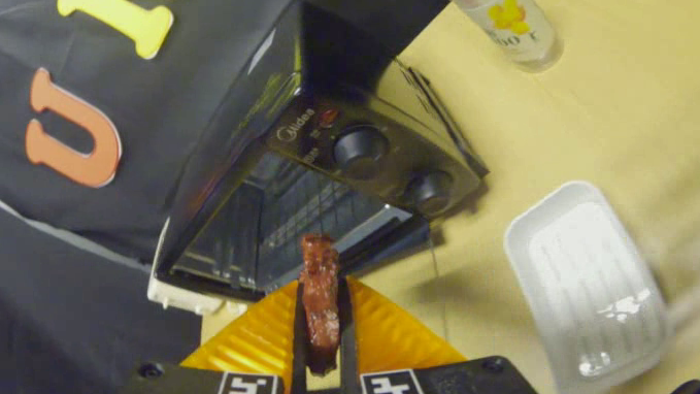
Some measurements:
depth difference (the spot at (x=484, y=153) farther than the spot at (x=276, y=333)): 20.6 cm
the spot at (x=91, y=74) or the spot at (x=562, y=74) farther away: the spot at (x=91, y=74)
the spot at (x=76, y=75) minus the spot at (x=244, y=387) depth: 39.1 cm
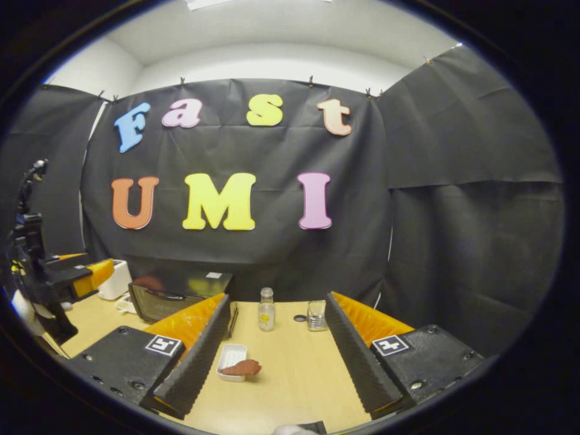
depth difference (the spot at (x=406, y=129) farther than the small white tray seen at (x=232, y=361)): 39.1 cm
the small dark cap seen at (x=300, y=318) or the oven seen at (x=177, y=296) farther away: the small dark cap
